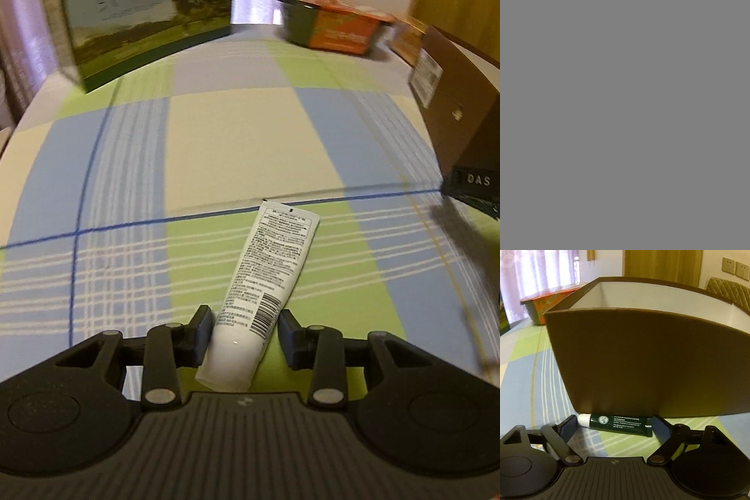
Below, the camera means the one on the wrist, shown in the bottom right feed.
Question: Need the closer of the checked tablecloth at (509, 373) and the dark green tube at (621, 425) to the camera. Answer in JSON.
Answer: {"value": "dark green tube"}

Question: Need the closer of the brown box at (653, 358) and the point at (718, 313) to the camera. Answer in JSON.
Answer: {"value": "brown box at (653, 358)"}

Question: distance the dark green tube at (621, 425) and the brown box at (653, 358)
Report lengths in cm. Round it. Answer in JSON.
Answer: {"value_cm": 8}

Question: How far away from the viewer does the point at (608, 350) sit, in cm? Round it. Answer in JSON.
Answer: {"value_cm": 9}

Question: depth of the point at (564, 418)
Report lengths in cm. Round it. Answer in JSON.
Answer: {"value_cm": 15}

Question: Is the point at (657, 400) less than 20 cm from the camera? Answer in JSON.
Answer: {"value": true}

